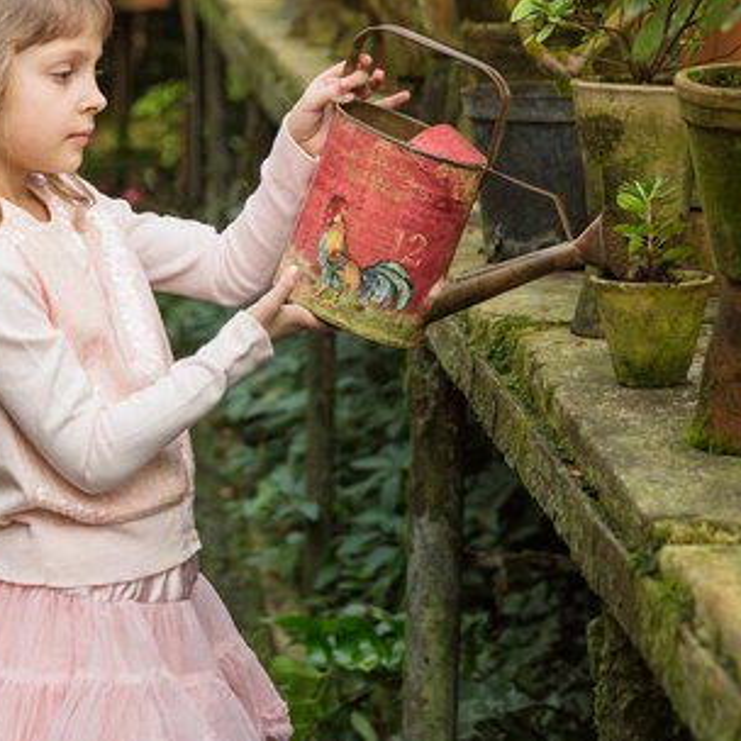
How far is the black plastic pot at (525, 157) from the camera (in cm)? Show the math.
Edge pixels: (481, 78), (509, 258)
Physical size: about 28.1 cm
Apparent size = sqrt((509 - 481)^2 + (258 - 78)^2) = 182 px
Focal length: about 2430 px
Distance from the camera = focal length * physical size / apparent size = 2430 * 28.1 / 182 = 375.2 cm
